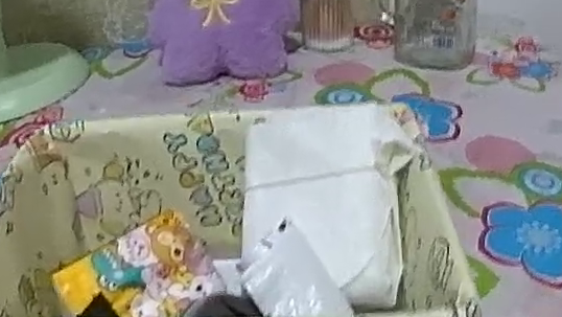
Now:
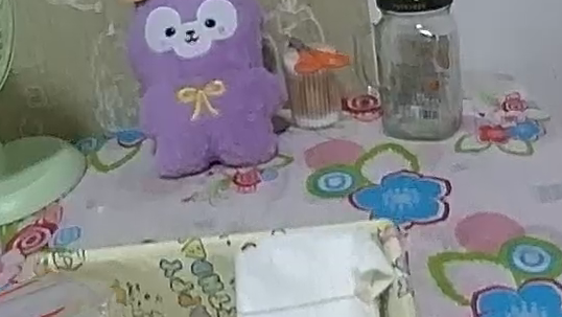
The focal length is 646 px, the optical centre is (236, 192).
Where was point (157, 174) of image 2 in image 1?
[162, 81]
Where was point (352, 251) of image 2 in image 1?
[373, 124]
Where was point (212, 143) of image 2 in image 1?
[221, 53]
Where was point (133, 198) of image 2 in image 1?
[136, 102]
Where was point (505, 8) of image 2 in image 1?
out of view
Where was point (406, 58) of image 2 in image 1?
out of view
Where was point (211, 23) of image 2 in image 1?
out of view
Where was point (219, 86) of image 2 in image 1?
out of view
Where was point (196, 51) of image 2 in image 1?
out of view
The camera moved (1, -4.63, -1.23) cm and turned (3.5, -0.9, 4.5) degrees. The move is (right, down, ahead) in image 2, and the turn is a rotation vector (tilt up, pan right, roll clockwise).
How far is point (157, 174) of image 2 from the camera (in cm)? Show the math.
Match in image 1: (162, 81)
Lens distortion: small
Corrected for the turn = (162, 81) rotated by (-3.5, 0.9, -4.5) degrees = (166, 127)
Shift in y = 127 - 174 = -47 px
Pixels from centre = 127 - 192 = -65 px
Depth = (focal length * move down - pixels from centre * move ahead) / shift = (646 * (-4.63) - (-65) * (-1.23)) / (-47) = (-2990.98 - 79.95) / (-47) = -3070.93 / (-47) = 65.3 cm
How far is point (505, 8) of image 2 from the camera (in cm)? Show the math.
Match in image 1: out of view, so can't triangulate
Depth: about 68.4 cm
